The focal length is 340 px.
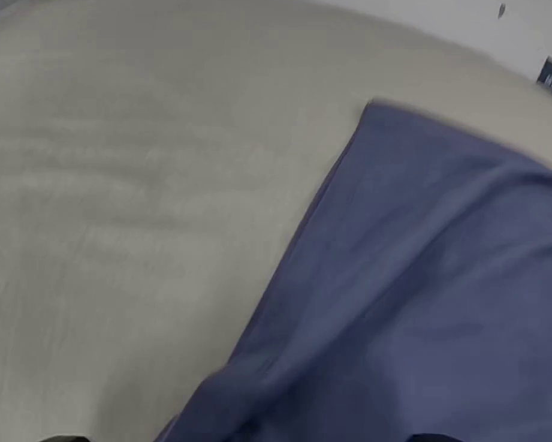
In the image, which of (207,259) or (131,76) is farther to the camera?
(131,76)

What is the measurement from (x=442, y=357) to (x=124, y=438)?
0.615 ft

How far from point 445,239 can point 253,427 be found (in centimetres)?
19.7

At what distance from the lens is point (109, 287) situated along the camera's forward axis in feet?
0.597

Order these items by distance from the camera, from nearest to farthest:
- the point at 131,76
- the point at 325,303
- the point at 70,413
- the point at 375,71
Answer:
the point at 70,413, the point at 325,303, the point at 131,76, the point at 375,71

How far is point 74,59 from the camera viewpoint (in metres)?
0.389

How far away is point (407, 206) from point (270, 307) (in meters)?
0.146

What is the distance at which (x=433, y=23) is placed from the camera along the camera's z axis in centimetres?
91.0

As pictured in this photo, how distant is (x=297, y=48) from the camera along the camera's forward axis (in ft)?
1.576

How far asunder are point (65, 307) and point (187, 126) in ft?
0.629

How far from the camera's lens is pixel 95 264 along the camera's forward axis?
0.624 feet

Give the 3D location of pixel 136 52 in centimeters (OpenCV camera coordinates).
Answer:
(-18.2, -23.7, 40.8)

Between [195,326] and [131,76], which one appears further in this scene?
[131,76]

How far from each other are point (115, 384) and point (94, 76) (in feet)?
1.181

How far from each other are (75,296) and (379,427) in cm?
18.5

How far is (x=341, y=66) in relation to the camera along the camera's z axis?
45.7 centimetres

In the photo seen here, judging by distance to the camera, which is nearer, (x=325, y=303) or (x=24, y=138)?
(x=325, y=303)

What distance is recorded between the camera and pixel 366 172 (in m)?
0.282

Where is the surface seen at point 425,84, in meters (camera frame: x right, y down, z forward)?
(0.236, -0.224, 0.490)

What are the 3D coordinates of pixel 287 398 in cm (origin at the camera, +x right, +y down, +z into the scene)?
(0.7, 9.0, 15.7)

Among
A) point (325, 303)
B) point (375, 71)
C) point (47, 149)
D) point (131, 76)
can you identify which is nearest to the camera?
point (325, 303)

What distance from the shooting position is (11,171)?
9.22 inches

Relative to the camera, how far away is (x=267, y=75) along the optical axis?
15.40 inches
